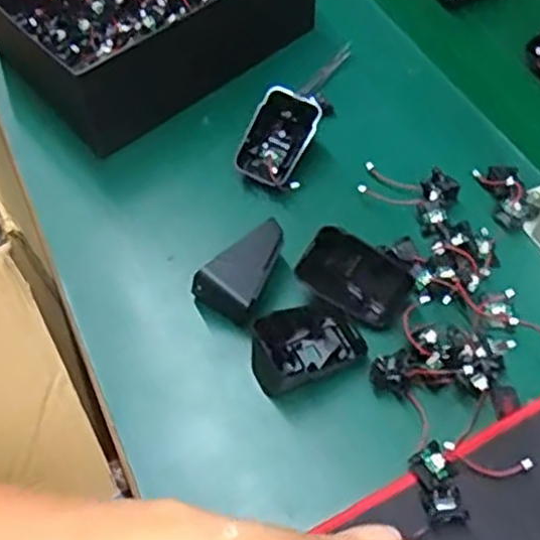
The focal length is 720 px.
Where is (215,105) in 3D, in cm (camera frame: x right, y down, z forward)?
(-4.5, -13.7, 58.8)

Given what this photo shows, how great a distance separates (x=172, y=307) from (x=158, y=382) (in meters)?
0.05

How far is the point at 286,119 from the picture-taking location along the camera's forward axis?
21.31 inches

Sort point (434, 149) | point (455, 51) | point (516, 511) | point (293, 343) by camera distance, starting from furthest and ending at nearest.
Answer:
point (455, 51) → point (434, 149) → point (293, 343) → point (516, 511)

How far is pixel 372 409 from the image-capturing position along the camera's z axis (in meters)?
0.46

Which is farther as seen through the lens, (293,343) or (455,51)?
(455,51)

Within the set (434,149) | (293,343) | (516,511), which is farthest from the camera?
(434,149)

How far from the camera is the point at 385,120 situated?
0.60 meters

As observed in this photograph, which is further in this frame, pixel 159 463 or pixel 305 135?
pixel 305 135

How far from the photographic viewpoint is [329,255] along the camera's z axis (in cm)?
47.4

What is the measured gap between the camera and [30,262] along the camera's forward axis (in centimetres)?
46.5

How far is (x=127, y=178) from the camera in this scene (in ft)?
1.85

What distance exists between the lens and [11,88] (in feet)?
2.06

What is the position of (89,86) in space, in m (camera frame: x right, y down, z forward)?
(-0.152, -0.154, 0.586)

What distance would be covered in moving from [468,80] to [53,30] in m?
0.52

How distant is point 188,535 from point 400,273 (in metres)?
0.23

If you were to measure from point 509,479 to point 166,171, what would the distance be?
1.037 ft

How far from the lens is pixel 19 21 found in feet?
1.84

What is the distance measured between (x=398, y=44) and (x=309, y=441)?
32.8cm

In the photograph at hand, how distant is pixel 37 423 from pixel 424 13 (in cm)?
65.0

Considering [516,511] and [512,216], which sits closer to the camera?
[516,511]

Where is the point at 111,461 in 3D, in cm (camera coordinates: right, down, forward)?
(-10.4, 12.5, 47.7)

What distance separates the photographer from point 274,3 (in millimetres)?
570
